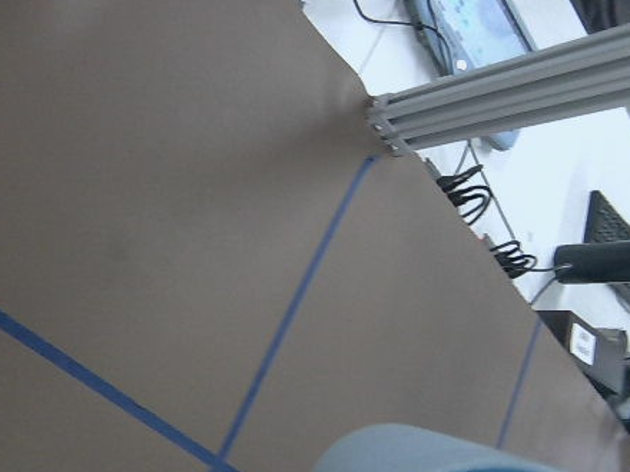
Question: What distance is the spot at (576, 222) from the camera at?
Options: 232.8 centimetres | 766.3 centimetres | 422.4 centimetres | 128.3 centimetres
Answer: 128.3 centimetres

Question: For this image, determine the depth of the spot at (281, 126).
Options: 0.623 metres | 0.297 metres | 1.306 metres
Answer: 0.623 metres

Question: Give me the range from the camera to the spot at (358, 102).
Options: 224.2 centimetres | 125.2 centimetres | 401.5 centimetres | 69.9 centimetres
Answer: 69.9 centimetres

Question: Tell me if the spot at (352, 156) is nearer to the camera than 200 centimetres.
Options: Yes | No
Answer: Yes

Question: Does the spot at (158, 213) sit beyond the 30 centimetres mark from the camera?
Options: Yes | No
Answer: Yes

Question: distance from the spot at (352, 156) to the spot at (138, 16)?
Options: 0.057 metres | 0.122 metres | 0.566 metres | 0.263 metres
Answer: 0.263 metres

